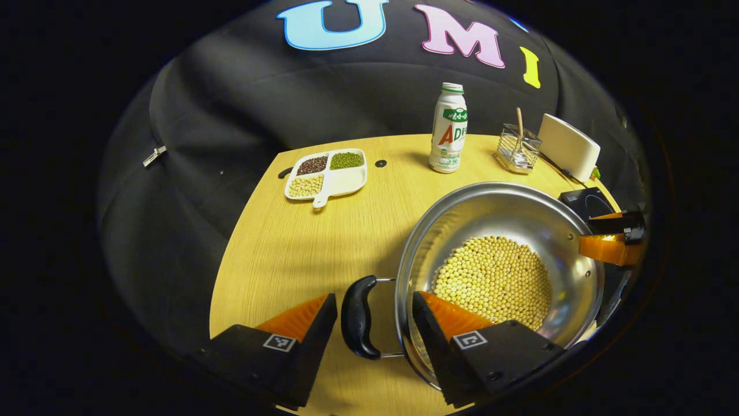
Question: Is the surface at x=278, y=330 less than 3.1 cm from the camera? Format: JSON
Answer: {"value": false}

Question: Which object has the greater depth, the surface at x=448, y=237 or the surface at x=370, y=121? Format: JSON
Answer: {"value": "surface at x=370, y=121"}

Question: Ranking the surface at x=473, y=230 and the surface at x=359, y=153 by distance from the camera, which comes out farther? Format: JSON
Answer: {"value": "surface at x=359, y=153"}

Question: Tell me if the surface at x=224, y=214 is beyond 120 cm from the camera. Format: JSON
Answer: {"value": false}

